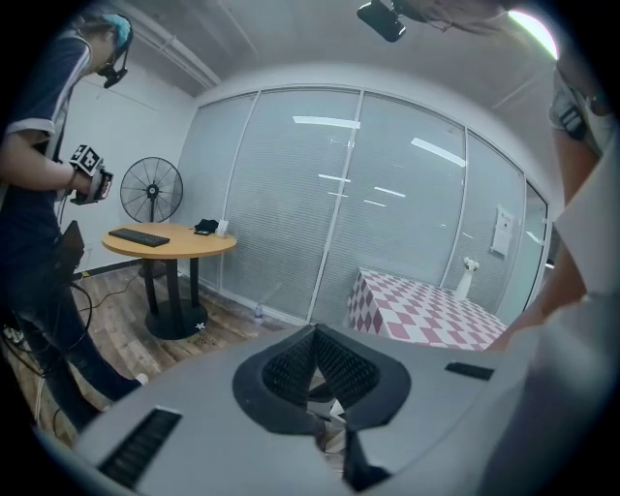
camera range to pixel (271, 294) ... 1.377m
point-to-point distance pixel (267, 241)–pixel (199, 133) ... 1.812m
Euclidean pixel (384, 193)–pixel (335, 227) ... 0.482m
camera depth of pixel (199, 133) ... 1.320m
